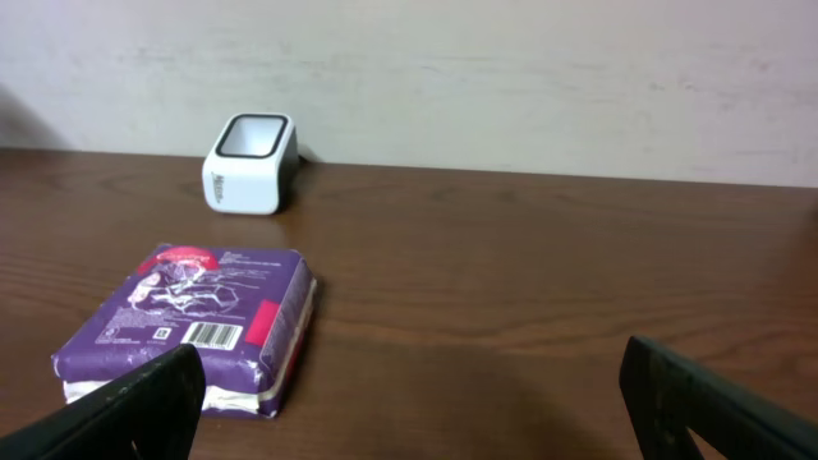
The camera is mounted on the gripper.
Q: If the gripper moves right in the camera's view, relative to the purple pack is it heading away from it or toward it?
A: away from it
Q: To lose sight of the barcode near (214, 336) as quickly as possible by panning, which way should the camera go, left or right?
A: right
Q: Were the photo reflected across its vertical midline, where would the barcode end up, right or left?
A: right
